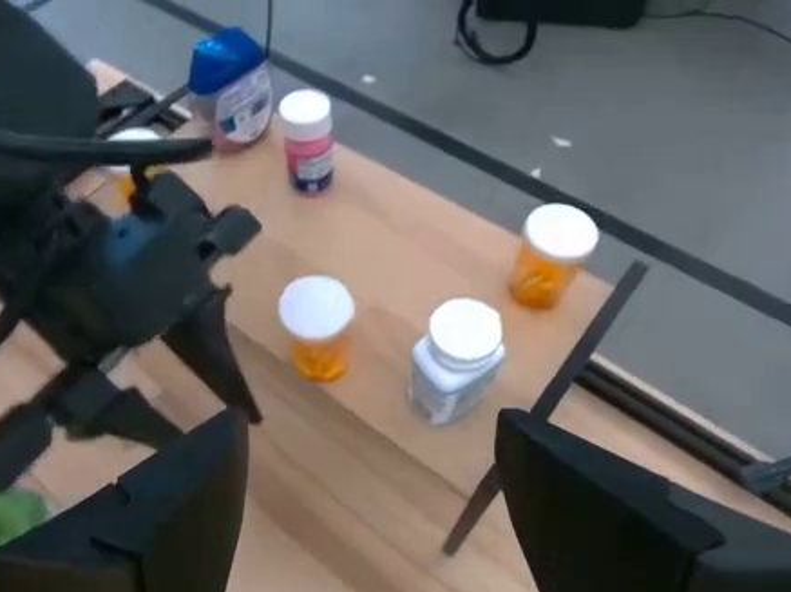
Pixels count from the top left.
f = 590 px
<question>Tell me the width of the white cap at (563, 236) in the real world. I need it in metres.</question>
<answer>approx. 0.05 metres</answer>
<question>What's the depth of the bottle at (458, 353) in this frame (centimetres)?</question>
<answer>approx. 32 centimetres</answer>
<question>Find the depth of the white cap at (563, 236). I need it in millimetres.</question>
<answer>approx. 375 millimetres</answer>
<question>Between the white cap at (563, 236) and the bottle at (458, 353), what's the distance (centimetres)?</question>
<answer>approx. 12 centimetres</answer>
